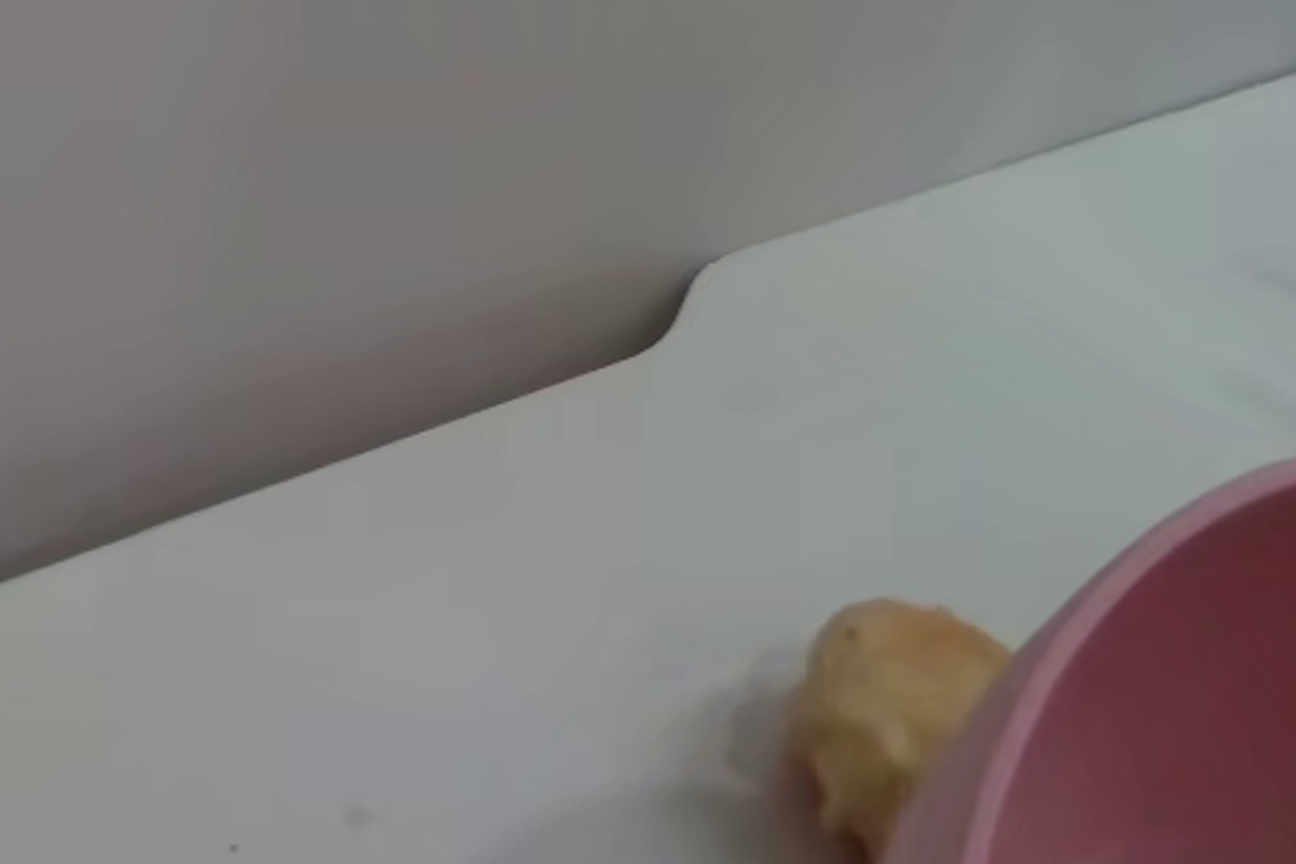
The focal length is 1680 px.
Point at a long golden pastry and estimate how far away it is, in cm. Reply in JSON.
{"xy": [893, 702], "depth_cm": 32.5}
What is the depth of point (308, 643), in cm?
35.7
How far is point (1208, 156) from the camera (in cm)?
61.9
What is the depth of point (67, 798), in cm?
31.6
